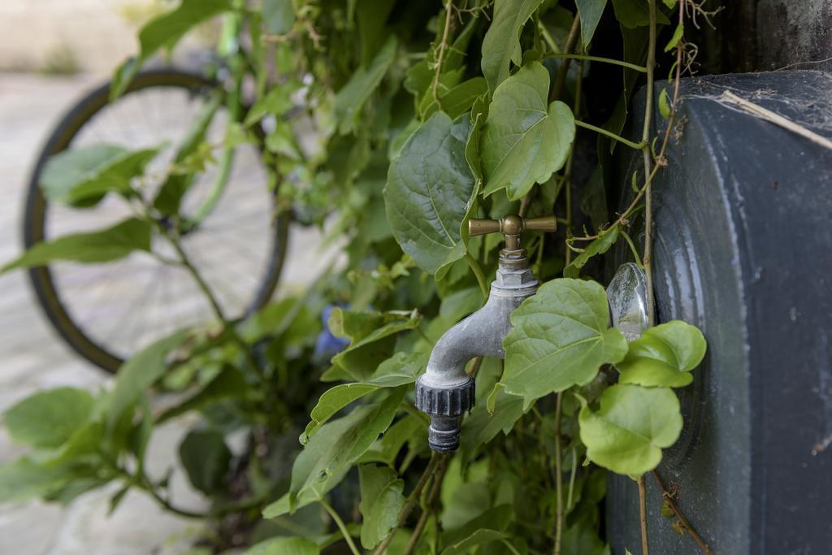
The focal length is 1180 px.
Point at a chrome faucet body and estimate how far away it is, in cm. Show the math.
Position in the image: (468, 345)
Opposite edges: (427, 440), (524, 250)
Size in the image = √((524 - 427)² + (440 - 250)²) = 213 px
True size ≈ 14.7 cm
Depth = focal length · true size / size in the image = 1180 · 14.7 / 213 = 81.4 cm
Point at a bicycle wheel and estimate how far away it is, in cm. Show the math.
Position in the image: (143, 279)
Opposite edges: (113, 371), (188, 74)
Size in the image = √((188 - 113)² + (371 - 74)²) = 306 px
True size ≈ 75.9 cm
Depth = focal length · true size / size in the image = 1180 · 75.9 / 306 = 292.7 cm
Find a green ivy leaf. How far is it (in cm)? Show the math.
Position in the image: (432, 193)
Opposite edges: (426, 271), (439, 111)
Size in the image = √((439 - 426)² + (271 - 111)²) = 161 px
True size ≈ 11.5 cm
Depth = focal length · true size / size in the image = 1180 · 11.5 / 161 = 84.3 cm
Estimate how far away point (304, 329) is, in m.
1.690
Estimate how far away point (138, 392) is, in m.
1.400
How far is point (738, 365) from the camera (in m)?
0.688
